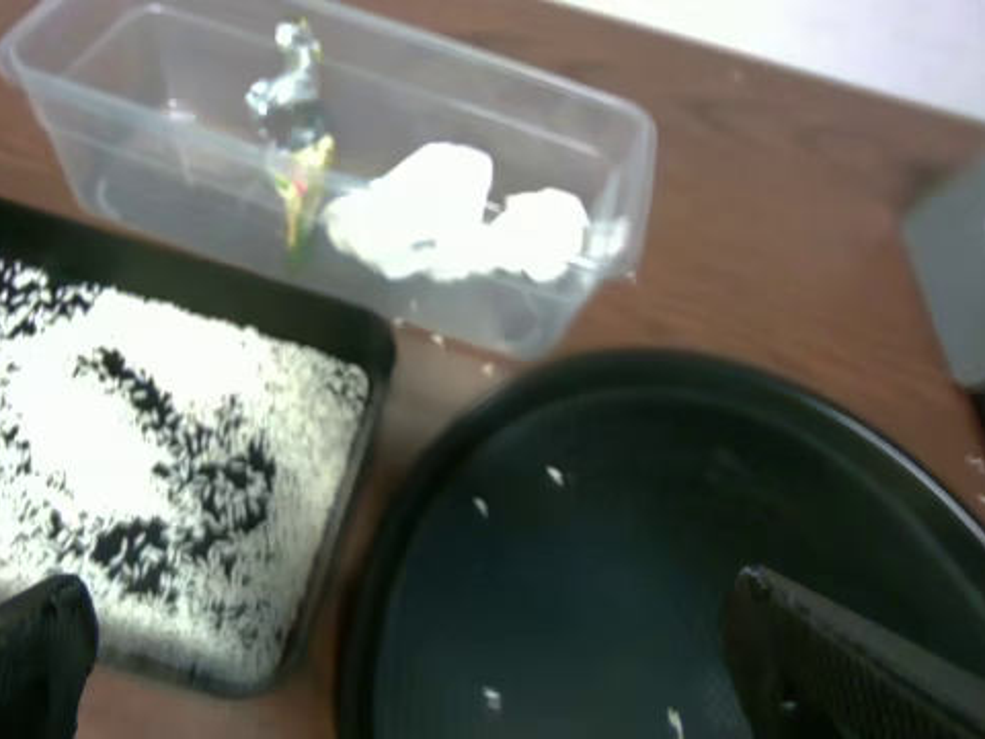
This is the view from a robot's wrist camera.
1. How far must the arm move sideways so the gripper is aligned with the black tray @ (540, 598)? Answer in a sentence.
The sideways correction needed to align the end effector with the black tray @ (540, 598) is 6.2 cm right.
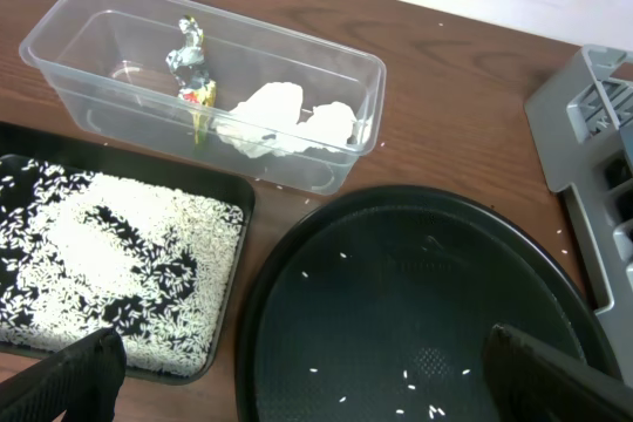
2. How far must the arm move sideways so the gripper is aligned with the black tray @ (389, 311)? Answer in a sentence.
The sideways correction needed to align the end effector with the black tray @ (389, 311) is 8.2 cm right.
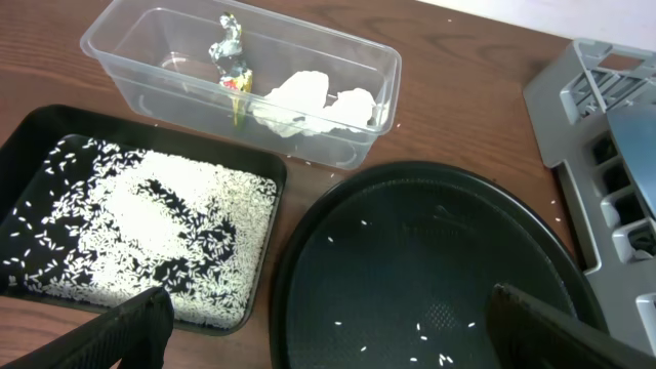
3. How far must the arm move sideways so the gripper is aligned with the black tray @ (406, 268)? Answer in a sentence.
The sideways correction needed to align the end effector with the black tray @ (406, 268) is 8.5 cm right.
